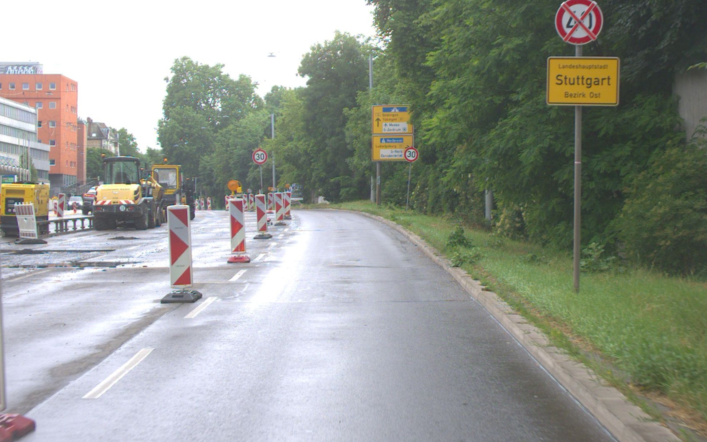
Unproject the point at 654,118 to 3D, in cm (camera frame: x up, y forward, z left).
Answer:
(201, 2750, -593)

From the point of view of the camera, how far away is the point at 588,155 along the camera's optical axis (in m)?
29.2

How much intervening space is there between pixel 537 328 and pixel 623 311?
1075 millimetres

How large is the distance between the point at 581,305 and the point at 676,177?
10884mm

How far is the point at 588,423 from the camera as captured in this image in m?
9.07

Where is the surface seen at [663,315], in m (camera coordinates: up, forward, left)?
(-0.93, 13.83, -3.07)

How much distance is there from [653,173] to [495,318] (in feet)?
39.5

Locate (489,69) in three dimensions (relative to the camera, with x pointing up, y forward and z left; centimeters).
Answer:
(323, 2987, -291)

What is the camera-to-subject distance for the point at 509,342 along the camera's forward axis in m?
13.5

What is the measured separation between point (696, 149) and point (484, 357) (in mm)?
14189

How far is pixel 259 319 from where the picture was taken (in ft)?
52.1

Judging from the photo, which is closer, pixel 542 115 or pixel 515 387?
pixel 515 387

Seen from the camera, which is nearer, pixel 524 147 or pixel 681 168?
pixel 681 168

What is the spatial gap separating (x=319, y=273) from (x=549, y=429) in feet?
47.6

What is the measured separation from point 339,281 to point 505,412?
1184cm

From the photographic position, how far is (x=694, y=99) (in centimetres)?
2741

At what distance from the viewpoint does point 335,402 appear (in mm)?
9884

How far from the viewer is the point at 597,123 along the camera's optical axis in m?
29.3

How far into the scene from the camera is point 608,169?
93.0ft

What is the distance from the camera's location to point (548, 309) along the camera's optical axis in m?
15.6

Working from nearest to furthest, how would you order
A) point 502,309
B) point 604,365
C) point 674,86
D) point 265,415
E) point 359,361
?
point 265,415 < point 604,365 < point 359,361 < point 502,309 < point 674,86

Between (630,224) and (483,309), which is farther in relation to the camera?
(630,224)

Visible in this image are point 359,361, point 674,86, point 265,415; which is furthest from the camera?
point 674,86
